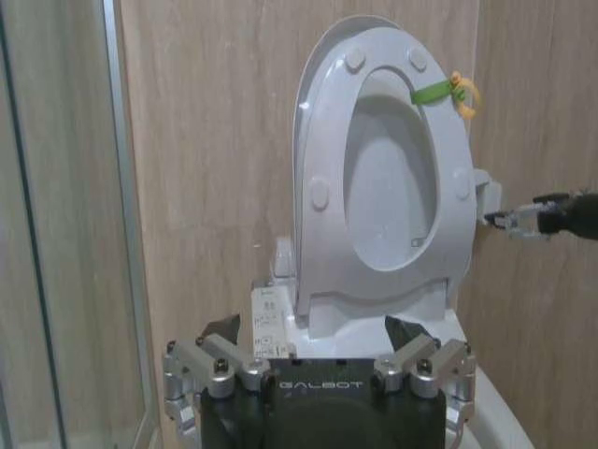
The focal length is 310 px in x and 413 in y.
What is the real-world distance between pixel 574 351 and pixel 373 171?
23.88 inches

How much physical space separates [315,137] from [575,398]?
0.81 m

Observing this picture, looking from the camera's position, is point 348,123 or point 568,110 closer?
point 348,123

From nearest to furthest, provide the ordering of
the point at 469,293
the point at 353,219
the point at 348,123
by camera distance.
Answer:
the point at 348,123
the point at 353,219
the point at 469,293

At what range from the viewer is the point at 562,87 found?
0.74 meters

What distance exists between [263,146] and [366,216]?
15.63 inches

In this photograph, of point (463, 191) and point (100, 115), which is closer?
point (463, 191)

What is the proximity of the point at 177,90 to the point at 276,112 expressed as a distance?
28.9 centimetres

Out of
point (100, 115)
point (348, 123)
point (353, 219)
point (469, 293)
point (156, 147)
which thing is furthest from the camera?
point (469, 293)

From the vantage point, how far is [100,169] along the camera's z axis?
78.3cm

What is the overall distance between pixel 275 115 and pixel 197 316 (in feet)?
1.74

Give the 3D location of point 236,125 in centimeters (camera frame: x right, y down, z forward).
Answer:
(-19.6, -23.2, 92.0)

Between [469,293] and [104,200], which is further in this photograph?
[469,293]

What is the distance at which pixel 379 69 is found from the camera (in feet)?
1.95

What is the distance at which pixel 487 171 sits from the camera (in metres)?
0.98

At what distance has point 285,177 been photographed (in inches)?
37.89

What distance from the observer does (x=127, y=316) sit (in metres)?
0.88

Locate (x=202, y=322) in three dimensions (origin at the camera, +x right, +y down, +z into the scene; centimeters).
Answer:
(-31.4, 22.4, 95.8)

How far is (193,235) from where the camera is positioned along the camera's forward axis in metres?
0.94

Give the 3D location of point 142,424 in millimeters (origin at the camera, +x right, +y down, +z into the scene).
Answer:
(-476, 441, 901)

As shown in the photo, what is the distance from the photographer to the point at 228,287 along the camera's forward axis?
3.173 ft

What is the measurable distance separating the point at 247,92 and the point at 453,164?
0.60 m

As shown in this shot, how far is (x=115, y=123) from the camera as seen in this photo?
84.4 cm
